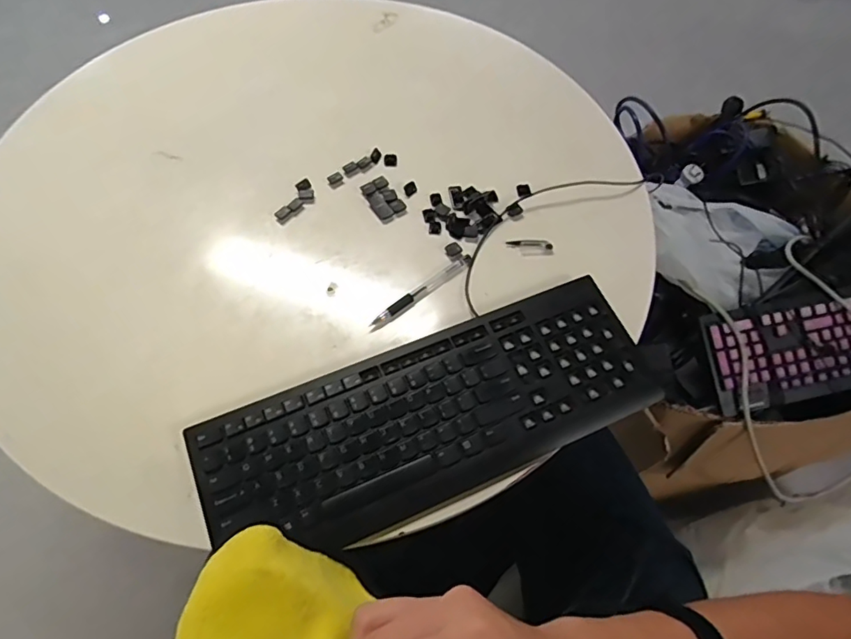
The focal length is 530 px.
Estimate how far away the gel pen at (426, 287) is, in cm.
55.7
